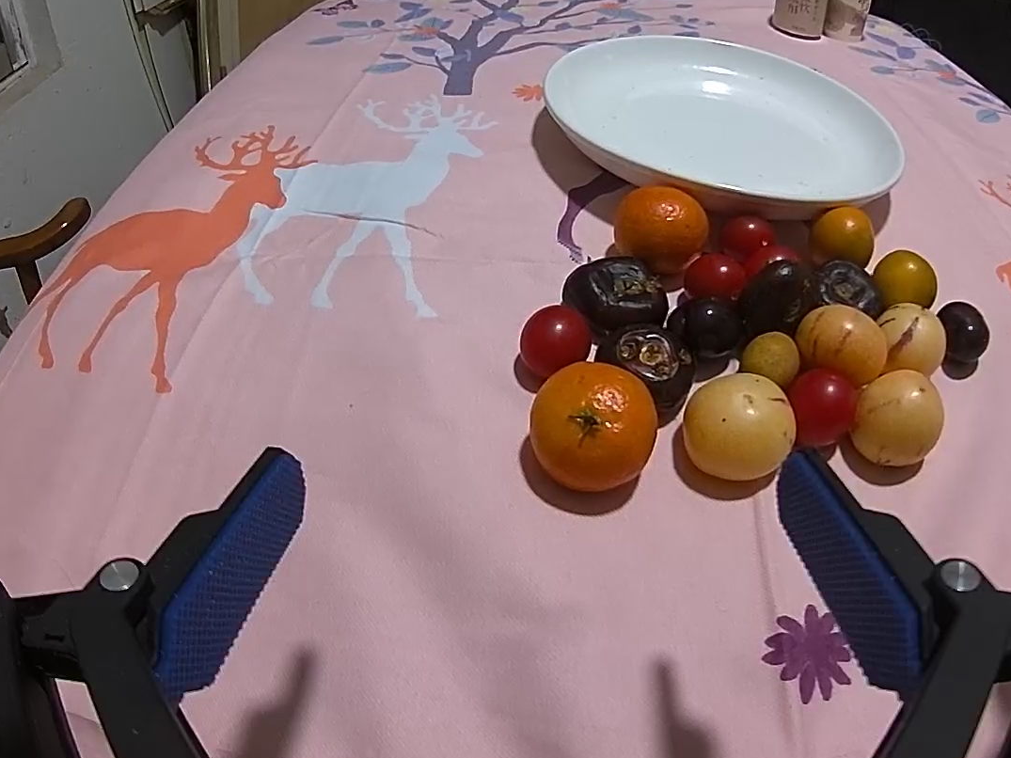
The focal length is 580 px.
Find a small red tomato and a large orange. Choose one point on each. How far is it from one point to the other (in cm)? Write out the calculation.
Small red tomato: pixel (555, 338), depth ≈ 23.1 cm
Large orange: pixel (592, 414), depth ≈ 18.6 cm
Offset across the image ≈ 2.4 cm
Depth offset = 23.1 − 18.6 = 4.5 cm
Distance = √(offset across the image² + depth offset²) = √(2.4² + 4.5²) = 5.1 cm
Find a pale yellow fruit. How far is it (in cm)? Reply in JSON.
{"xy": [737, 418], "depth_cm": 19.2}
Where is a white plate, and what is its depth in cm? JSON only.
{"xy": [748, 130], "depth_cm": 39.6}
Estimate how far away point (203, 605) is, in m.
0.065
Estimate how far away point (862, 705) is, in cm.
13.0
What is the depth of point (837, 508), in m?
0.083
